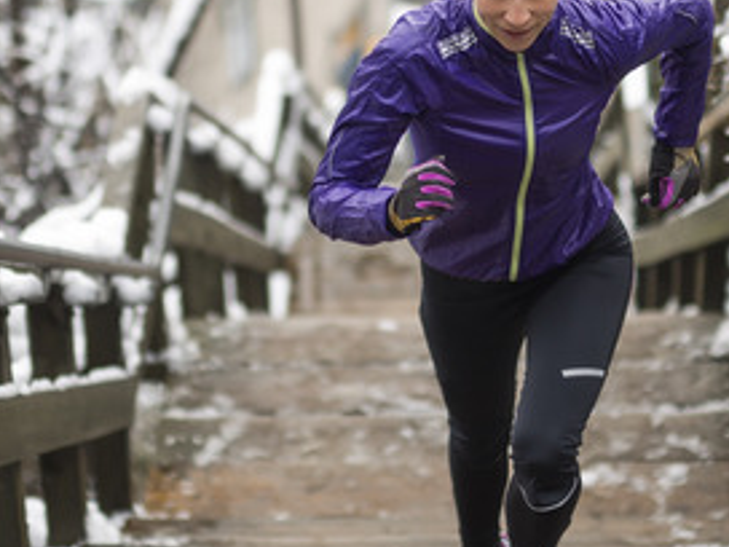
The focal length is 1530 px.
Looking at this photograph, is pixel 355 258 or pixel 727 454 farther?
pixel 355 258

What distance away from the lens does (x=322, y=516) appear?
18.1 ft

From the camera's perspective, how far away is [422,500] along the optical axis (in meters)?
5.64

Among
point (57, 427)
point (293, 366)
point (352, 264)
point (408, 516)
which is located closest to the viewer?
point (57, 427)

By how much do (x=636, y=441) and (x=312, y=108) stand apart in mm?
8677

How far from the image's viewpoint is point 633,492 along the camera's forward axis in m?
5.50

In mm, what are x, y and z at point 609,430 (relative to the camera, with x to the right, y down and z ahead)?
(942, 602, 5952)

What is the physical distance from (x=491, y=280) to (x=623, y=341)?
11.8ft

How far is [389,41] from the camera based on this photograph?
3.13 metres

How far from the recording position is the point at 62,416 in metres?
4.36

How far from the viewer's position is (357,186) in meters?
3.10

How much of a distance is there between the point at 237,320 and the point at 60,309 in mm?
3285

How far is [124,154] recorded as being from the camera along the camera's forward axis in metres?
6.21

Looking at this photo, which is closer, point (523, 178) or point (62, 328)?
point (523, 178)

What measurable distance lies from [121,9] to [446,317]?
1356 centimetres

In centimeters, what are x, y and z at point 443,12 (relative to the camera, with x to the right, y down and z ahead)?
(16, -54, 315)

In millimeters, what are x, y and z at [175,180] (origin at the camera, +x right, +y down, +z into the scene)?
(-812, -397, 6547)

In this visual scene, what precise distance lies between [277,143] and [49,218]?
577cm

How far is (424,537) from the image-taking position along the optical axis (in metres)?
5.05

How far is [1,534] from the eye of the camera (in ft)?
13.2

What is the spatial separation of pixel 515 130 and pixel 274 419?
132 inches

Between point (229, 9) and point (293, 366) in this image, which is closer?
point (293, 366)

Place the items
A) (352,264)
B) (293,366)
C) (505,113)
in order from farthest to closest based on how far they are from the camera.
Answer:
(352,264), (293,366), (505,113)
